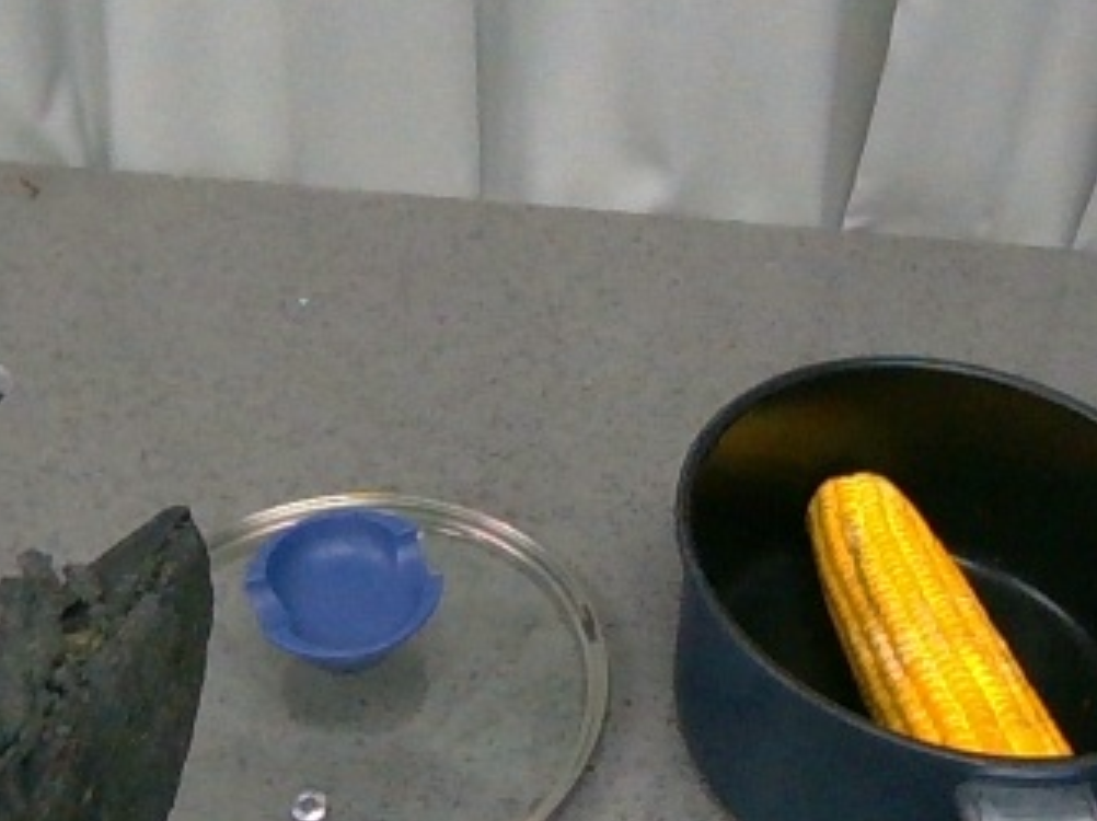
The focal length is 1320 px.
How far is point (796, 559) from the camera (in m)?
0.487
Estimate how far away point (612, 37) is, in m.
0.667
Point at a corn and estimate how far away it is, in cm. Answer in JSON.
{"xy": [937, 674], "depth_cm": 38.2}
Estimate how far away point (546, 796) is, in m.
0.401
